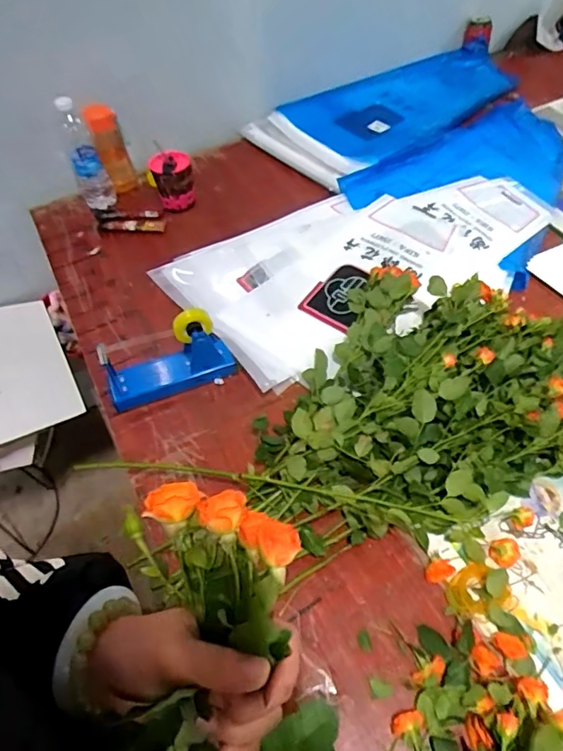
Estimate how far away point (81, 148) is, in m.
1.063
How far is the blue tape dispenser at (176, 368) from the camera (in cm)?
81.3
